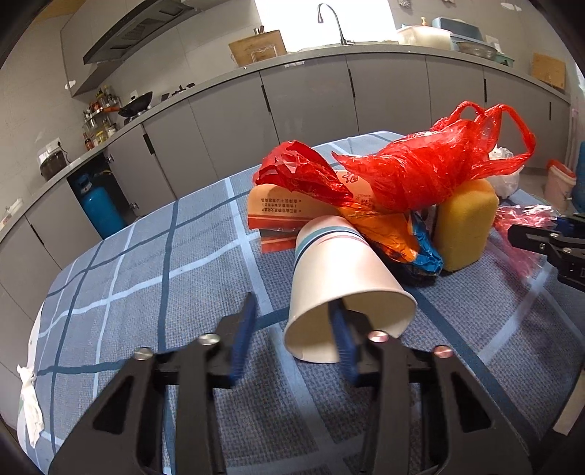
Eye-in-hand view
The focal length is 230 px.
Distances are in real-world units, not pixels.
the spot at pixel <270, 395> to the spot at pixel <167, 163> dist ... 151.7 cm.
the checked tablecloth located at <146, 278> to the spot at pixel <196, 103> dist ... 115.4 cm.
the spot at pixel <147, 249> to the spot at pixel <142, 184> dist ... 145.1 cm.
